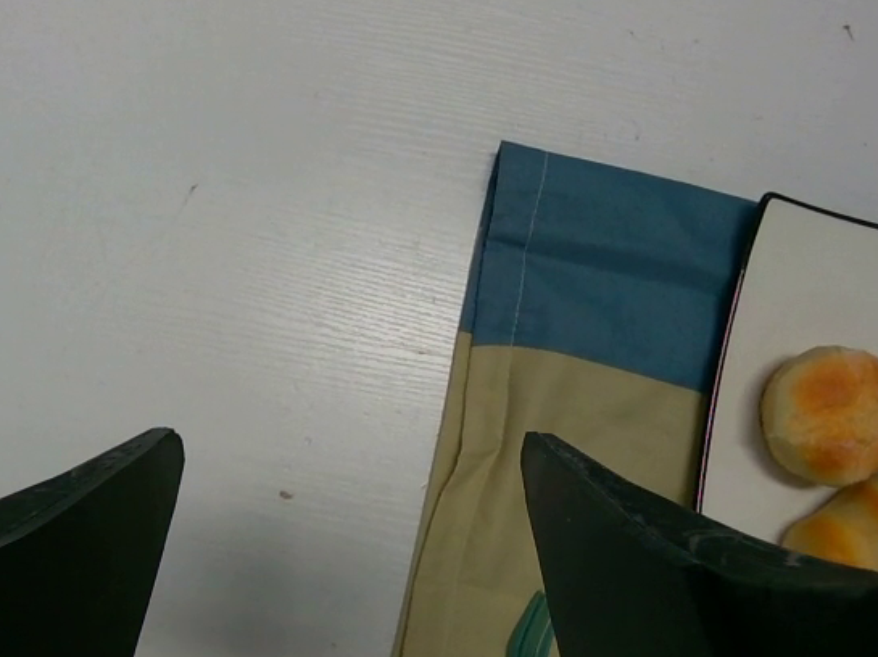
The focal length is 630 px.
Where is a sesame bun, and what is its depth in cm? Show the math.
Position in the image: (828, 408)
Edge pixels: (829, 347), (829, 483)
Apparent span = 483 − 347 = 136 px
True span ≈ 6.6 cm
Distance from the camera = focal length × true span ÷ apparent span = 630 × 6.6 ÷ 136 = 30.6 cm
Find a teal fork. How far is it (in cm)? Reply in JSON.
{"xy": [529, 649], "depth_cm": 32.1}
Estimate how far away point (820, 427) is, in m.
0.294
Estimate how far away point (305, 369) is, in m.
0.333
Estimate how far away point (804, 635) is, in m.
0.055
